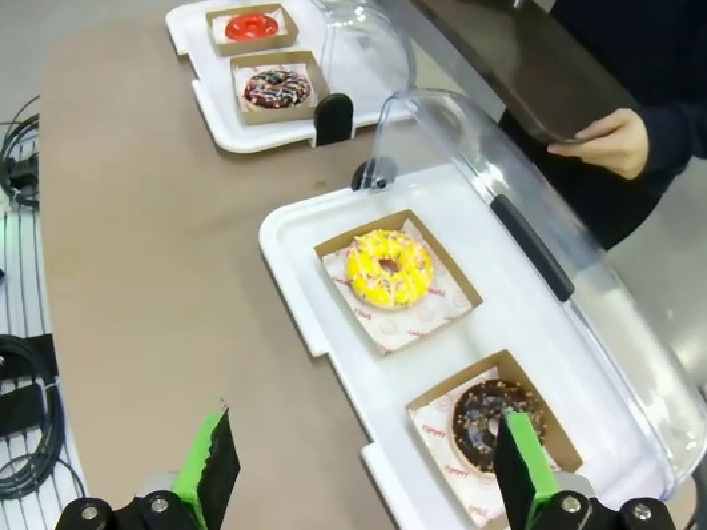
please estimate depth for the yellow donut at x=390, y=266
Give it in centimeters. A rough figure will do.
Approximately 52 cm.
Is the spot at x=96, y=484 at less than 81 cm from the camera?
Yep
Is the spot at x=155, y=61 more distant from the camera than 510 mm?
Yep
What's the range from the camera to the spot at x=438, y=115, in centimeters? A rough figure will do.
Looks like 43 cm.
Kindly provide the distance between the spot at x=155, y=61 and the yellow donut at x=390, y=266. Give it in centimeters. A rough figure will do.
About 55 cm, straight-line.
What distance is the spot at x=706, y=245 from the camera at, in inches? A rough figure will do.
It's about 77 in away.
